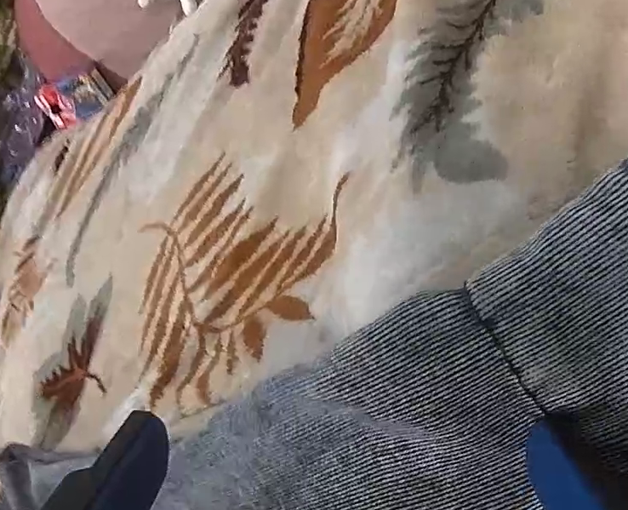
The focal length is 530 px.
**Question:** What's the z-distance of the point at [153, 242] from the camera?
**Answer:** Judging by eye, the point at [153, 242] is 31.1 centimetres from the camera.

**Question:** Tell me how far into the scene the blanket at [590, 10] sits, measured from the camera.
**Answer:** The camera depth at the blanket at [590, 10] is 14.9 centimetres.

**Question:** Give me the depth of the point at [93, 303].
**Answer:** The depth of the point at [93, 303] is 34.7 centimetres.

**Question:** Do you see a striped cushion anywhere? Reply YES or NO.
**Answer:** NO

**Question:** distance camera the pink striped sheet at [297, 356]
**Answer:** I can't find the pink striped sheet in this picture.

